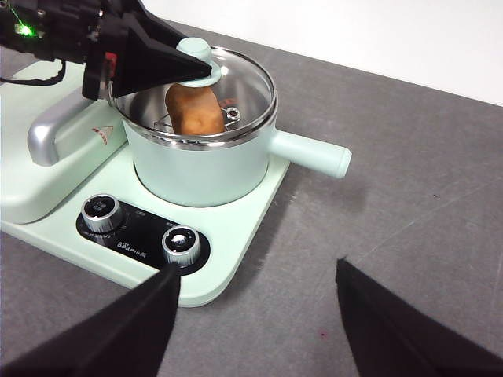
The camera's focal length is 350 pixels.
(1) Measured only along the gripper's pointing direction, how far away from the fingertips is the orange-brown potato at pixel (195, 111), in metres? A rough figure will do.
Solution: 0.25 m
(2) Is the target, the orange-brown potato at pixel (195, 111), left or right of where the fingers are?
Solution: left
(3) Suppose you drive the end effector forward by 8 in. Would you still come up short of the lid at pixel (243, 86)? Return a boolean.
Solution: true
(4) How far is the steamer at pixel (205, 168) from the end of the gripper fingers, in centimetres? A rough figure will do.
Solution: 22 cm
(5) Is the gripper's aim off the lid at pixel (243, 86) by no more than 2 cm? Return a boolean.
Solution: false
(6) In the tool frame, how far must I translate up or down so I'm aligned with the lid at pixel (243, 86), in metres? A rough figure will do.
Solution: up 0.03 m
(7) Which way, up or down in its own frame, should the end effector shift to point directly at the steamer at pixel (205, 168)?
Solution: down
